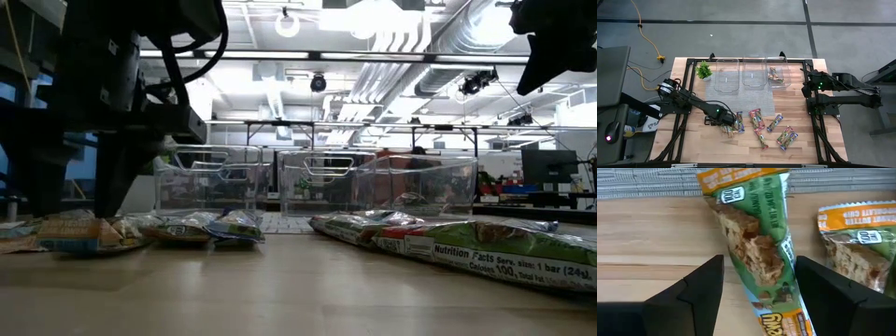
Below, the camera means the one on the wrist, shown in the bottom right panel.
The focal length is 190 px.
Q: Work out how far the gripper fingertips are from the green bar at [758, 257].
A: 0.8 in.
